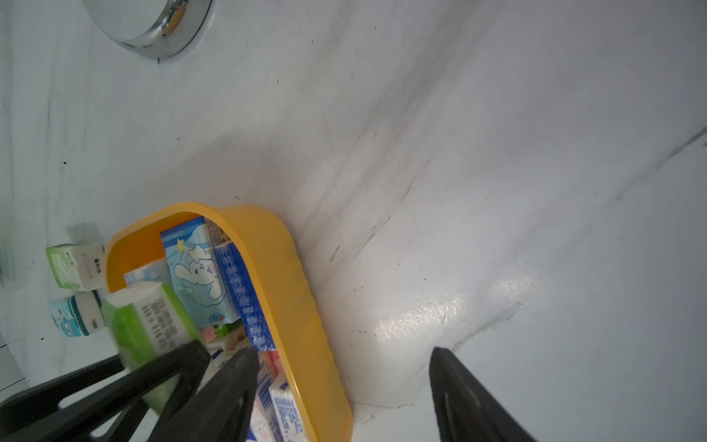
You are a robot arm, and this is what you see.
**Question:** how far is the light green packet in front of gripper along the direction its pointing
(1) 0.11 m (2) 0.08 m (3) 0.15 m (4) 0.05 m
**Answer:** (4)

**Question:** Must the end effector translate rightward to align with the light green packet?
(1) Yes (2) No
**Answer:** (2)

